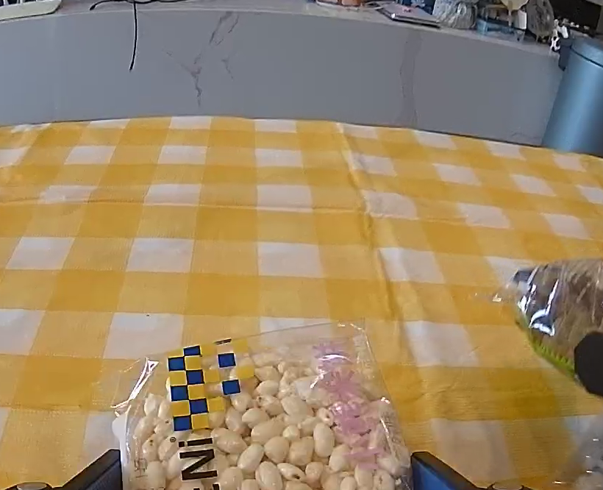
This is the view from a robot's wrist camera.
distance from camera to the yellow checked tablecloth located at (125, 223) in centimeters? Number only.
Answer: 27.5
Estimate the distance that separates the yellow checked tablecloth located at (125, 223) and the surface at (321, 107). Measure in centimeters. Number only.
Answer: 121.5
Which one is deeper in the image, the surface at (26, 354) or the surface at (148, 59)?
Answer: surface at (148, 59)
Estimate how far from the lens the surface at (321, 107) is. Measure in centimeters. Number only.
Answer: 142.9
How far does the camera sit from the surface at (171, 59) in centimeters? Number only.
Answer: 129.8
